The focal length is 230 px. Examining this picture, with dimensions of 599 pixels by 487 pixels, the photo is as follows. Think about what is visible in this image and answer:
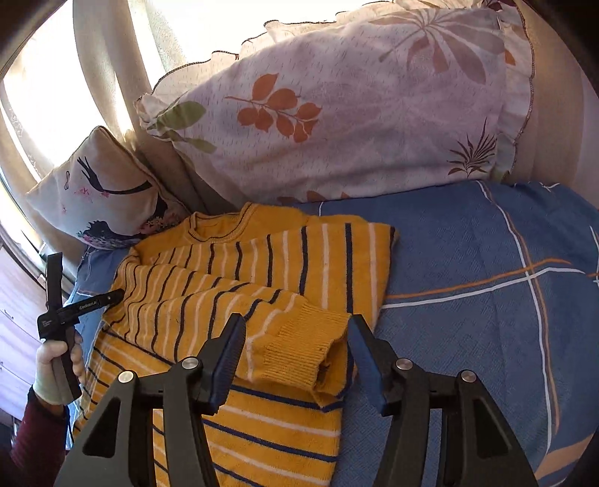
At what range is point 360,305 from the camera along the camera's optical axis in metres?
0.16

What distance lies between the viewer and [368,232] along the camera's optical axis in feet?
0.62

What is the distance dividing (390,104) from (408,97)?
2.0cm

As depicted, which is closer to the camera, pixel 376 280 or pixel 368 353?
pixel 368 353

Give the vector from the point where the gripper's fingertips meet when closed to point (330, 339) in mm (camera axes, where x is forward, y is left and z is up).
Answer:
(13, -21, -17)

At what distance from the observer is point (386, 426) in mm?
108

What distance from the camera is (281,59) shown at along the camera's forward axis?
0.497ft

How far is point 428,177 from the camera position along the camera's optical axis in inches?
9.21

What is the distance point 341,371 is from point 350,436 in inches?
1.85

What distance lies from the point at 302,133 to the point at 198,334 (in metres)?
0.22

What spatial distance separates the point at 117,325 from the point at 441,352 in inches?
14.46

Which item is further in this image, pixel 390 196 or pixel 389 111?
pixel 390 196

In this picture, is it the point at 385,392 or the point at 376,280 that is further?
the point at 376,280

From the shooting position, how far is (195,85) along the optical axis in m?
0.18

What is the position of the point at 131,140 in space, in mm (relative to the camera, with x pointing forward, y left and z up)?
(243, 243, 172)

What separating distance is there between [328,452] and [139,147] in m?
0.42

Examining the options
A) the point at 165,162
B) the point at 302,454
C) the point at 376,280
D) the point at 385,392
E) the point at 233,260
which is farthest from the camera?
the point at 165,162

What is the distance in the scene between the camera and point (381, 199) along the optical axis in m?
0.24

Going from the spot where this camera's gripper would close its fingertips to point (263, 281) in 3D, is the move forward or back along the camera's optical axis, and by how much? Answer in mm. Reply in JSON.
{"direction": "forward", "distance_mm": 79}

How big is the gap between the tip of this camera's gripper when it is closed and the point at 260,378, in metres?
0.05

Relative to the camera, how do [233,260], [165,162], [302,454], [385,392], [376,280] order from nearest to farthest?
1. [385,392]
2. [302,454]
3. [376,280]
4. [233,260]
5. [165,162]

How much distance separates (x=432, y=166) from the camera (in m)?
0.22

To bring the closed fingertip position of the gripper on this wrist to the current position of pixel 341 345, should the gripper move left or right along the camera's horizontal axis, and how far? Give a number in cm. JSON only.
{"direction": "right", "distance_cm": 2.9}

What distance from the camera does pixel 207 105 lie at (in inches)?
7.71

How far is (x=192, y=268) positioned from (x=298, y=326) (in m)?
0.16

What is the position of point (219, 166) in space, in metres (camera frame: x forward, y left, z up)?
(0.278, 0.101, 0.120)

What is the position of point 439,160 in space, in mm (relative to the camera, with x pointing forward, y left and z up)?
(214, -168, 113)
